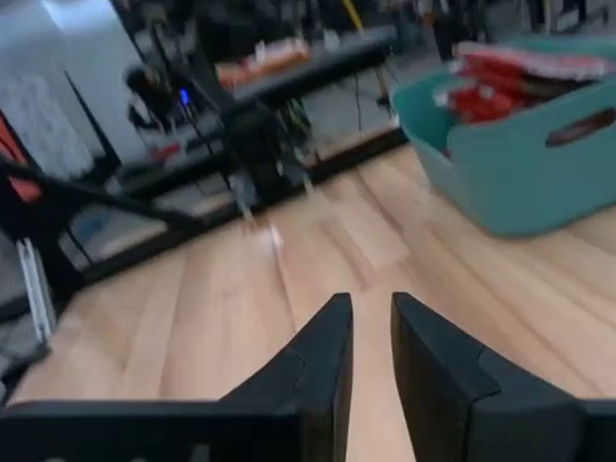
The depth of the spot at pixel [150, 331] is 51 cm.
The depth of the spot at pixel [372, 449] is 27 cm.
The depth of the spot at pixel [390, 146] is 72 cm.
The depth of the spot at pixel [93, 394] is 44 cm.
The depth of the spot at pixel [233, 348] is 42 cm.
